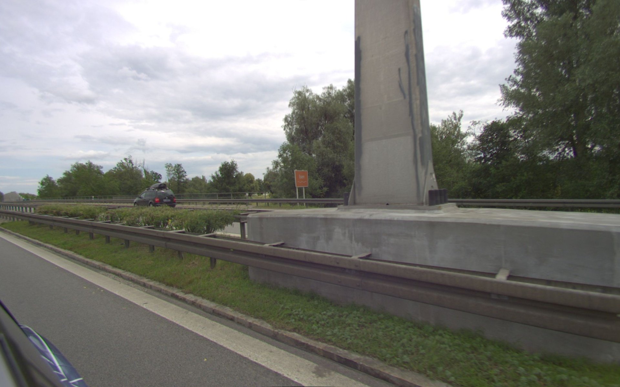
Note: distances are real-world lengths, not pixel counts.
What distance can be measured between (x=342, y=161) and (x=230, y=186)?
1950 centimetres

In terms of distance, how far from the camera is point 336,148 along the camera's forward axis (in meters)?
51.1

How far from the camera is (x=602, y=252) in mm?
2324

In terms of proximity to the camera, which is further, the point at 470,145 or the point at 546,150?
the point at 470,145

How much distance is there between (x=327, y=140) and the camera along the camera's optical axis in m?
45.6

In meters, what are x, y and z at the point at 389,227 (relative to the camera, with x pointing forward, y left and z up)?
(3.37, -0.88, -0.36)

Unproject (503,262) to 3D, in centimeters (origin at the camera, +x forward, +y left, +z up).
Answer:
(272, -168, -57)

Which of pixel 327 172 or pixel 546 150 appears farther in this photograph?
pixel 327 172

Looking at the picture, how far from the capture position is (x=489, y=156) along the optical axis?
117 ft

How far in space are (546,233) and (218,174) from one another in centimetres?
5633

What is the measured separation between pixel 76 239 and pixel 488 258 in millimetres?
11401

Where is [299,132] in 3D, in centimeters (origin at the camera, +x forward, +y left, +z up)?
(4979, 90, 896)

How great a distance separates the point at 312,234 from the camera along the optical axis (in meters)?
9.03

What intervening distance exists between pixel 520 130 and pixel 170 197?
3295 cm

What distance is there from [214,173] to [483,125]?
4081 centimetres

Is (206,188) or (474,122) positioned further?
(206,188)

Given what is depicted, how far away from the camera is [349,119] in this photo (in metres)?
4.21

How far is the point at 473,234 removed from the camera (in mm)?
2882

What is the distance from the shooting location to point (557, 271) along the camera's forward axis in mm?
2513

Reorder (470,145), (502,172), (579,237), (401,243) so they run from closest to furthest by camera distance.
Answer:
1. (579,237)
2. (401,243)
3. (502,172)
4. (470,145)

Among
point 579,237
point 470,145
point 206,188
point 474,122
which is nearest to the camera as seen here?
point 579,237

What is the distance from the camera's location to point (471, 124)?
41.1 metres

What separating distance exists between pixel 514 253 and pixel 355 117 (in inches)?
92.9
